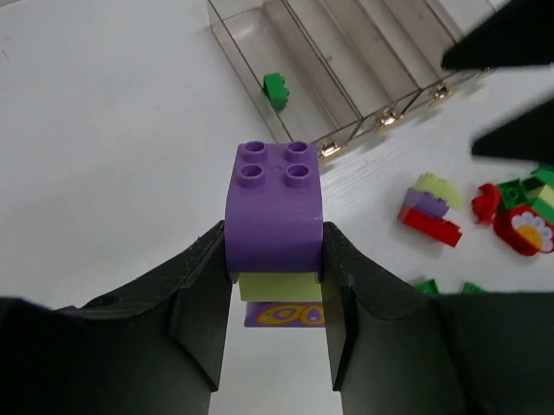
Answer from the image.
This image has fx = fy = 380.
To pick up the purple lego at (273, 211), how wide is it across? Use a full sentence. A gripper closing on the purple lego at (273, 211) needs an opening of about 3.1 centimetres.
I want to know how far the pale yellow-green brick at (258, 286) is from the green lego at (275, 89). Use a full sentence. The estimated distance from the green lego at (275, 89) to the pale yellow-green brick at (258, 286) is 32.1 centimetres.
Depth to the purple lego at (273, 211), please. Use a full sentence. From the lens, the purple lego at (273, 211) is about 12.4 centimetres away.
